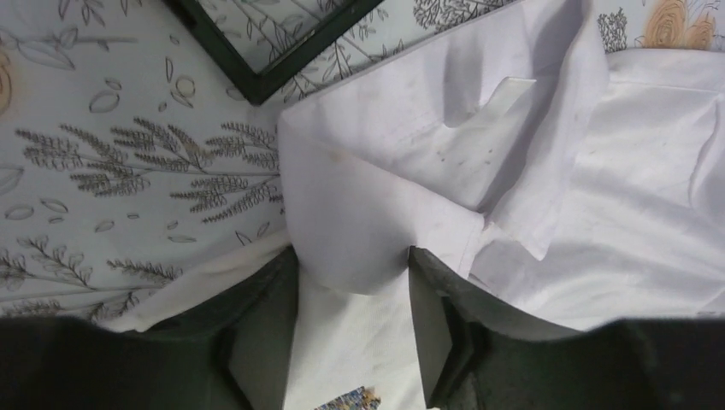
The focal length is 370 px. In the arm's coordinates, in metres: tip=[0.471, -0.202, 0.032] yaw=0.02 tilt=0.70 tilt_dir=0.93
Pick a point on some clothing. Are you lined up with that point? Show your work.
Clothing: pixel (633, 179)
Spot straight below the gripper: (357, 253)
Gap right in the picture ~ 0.198 m
Gap up in the picture ~ 0.008 m
Picture right, in the arm's axes = (cos(yaw), sin(yaw)) = (cos(0.02), sin(0.02)) = (1.000, 0.020)
Picture up, in the arm's axes = (-sin(yaw), cos(yaw)) = (-0.020, 1.000)
Move = gap right * picture right + gap up * picture up = 0.198 * (1.000, 0.020) + 0.008 * (-0.020, 1.000) = (0.198, 0.012) m
New position = tip + move = (0.471, -0.202) + (0.198, 0.012) = (0.669, -0.190) m
Length of the move = sqrt(0.198**2 + 0.012**2) = 0.198 m
Lined up (within 0.02 m)? 0.198 >= 0.02, so no
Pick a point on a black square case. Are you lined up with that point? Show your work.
Black square case: pixel (259, 88)
Spot straight below the gripper: (357, 253)
Gap right in the picture ~ -0.032 m
Gap up in the picture ~ 0.065 m
Picture right, in the arm's axes = (cos(yaw), sin(yaw)) = (cos(0.02), sin(0.02)) = (1.000, 0.020)
Picture up, in the arm's axes = (-sin(yaw), cos(yaw)) = (-0.020, 1.000)
Move = gap right * picture right + gap up * picture up = -0.032 * (1.000, 0.020) + 0.065 * (-0.020, 1.000) = (-0.033, 0.064) m
New position = tip + move = (0.471, -0.202) + (-0.033, 0.064) = (0.438, -0.138) m
Length of the move = sqrt((-0.033)**2 + 0.064**2) = 0.072 m
Lined up (within 0.02 m)? 0.072 >= 0.02, so no
